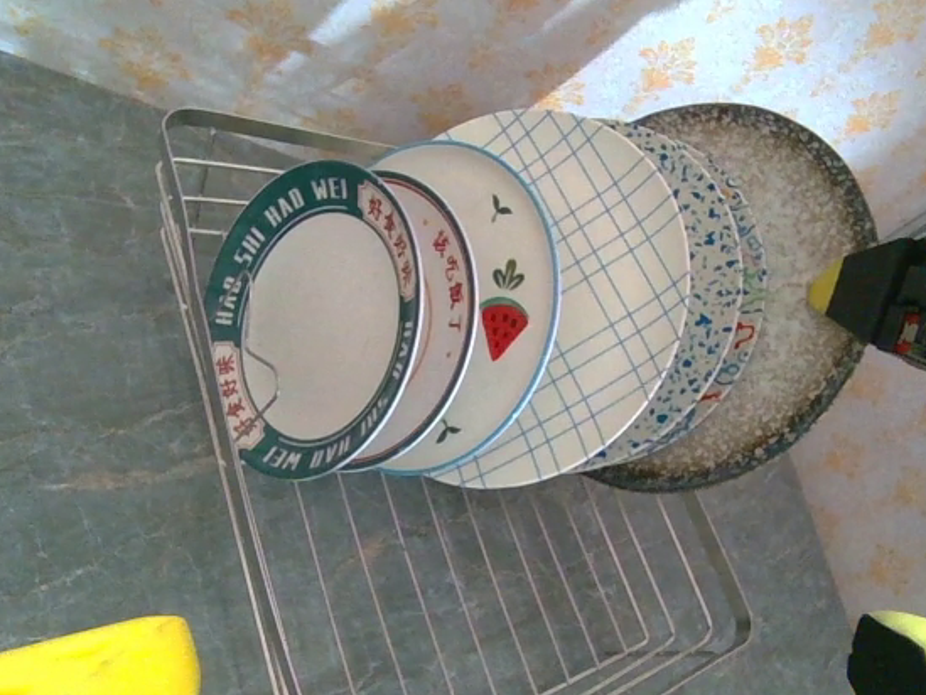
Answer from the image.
The gap from the gripper tips to the dark-rimmed plate at [309, 317] is around 325 mm.
The gap from the gripper tips to the beige plaid plate at [618, 275] is around 340 mm.
The gap from the gripper tips to the white red-fruit plate at [508, 311] is around 303 mm.
The gap from the gripper tips to the brown speckled plate at [808, 210] is around 418 mm.
The gap from the gripper tips to the dish rack at [486, 630] is around 390 mm.
The gap from the gripper tips to the multicolour squiggle plate at [749, 336] is around 374 mm.
